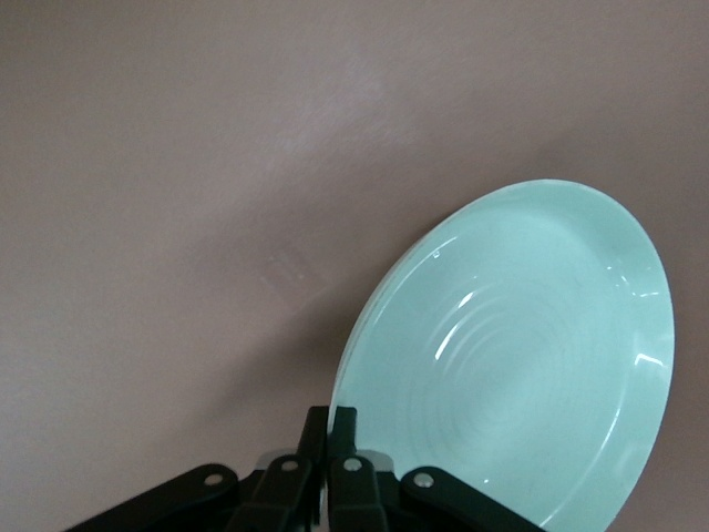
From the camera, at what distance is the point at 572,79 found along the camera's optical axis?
189 millimetres

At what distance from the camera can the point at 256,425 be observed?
0.759 feet

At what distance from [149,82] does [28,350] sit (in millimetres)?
151

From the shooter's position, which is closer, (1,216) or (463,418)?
(463,418)

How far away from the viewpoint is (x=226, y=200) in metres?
0.20

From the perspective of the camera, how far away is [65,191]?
201 millimetres

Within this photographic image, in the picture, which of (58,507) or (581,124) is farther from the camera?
(58,507)

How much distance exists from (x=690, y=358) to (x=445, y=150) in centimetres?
16.9

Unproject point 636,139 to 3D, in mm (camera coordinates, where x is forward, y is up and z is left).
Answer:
(195, 60, -128)

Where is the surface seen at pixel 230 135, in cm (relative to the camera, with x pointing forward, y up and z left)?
(19.5, 6.2, 5.8)

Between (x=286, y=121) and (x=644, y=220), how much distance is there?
17.6 centimetres

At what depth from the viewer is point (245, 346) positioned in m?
0.22

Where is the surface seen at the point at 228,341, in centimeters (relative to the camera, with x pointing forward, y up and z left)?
(22.0, -3.6, 6.6)

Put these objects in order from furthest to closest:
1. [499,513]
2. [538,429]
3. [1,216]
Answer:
[1,216] → [538,429] → [499,513]

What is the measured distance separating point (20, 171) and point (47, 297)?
0.203 ft

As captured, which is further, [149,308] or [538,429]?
[149,308]

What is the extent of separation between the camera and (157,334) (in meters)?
0.22

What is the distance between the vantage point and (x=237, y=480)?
113 mm

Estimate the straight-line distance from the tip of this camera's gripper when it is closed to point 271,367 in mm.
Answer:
69

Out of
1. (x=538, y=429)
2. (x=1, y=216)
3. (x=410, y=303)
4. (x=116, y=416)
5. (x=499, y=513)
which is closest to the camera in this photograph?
(x=499, y=513)

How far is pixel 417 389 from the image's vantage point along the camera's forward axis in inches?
6.42

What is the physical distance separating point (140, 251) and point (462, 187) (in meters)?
0.16

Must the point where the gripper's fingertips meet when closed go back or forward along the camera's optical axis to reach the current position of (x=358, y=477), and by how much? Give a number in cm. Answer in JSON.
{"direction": "back", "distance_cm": 5.2}

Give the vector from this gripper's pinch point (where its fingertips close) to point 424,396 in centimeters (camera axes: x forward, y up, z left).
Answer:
(0.0, 1.4, -3.6)

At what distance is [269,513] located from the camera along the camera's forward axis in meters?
0.09

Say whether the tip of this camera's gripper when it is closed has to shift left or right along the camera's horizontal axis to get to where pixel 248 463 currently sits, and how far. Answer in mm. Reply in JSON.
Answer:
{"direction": "left", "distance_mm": 51}

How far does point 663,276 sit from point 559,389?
63 mm
